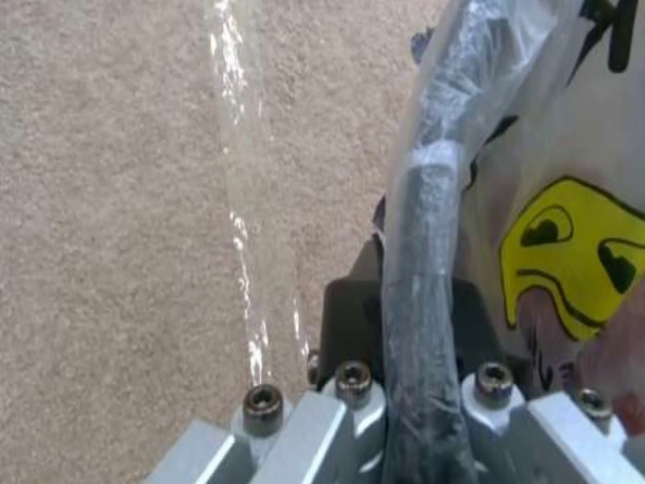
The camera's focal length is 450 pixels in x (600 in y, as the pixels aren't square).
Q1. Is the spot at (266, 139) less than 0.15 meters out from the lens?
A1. no

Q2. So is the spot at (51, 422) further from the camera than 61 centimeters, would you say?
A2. no

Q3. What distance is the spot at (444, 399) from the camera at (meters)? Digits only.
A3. 0.088

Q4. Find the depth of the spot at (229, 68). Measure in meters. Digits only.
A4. 0.401

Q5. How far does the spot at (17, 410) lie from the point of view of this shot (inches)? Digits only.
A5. 11.8

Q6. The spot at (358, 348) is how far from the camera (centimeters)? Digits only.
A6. 10.2

